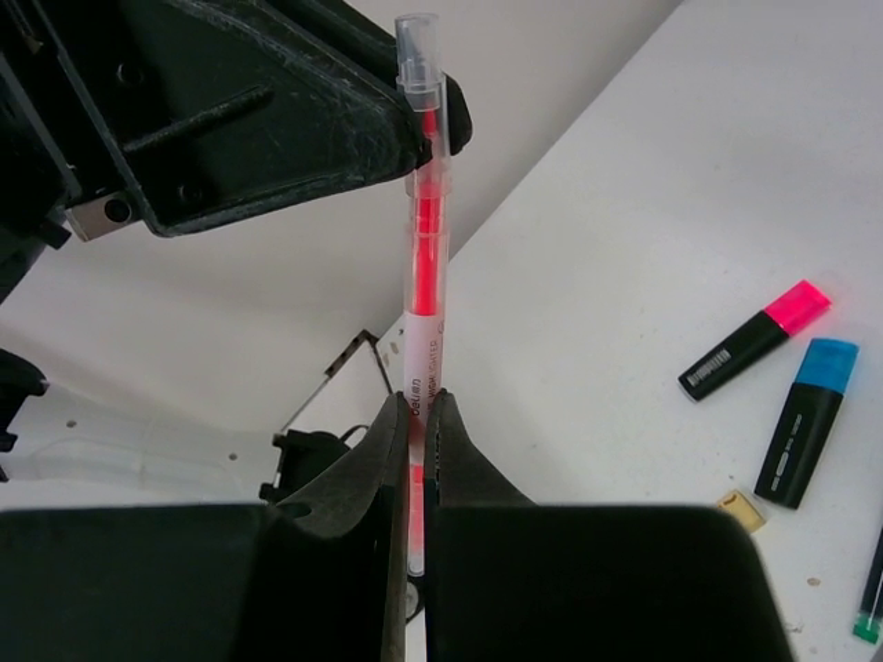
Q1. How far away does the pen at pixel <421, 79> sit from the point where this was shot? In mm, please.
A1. About 103mm.

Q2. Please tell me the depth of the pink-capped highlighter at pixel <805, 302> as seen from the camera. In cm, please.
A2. About 34.9cm.

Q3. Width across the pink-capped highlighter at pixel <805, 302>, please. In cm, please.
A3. About 2.4cm.

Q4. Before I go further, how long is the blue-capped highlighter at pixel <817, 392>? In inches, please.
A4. About 4.1in.

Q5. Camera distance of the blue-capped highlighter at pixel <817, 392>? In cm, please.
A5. About 31.5cm.

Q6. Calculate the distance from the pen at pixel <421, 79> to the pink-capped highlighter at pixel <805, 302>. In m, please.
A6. About 0.343m.

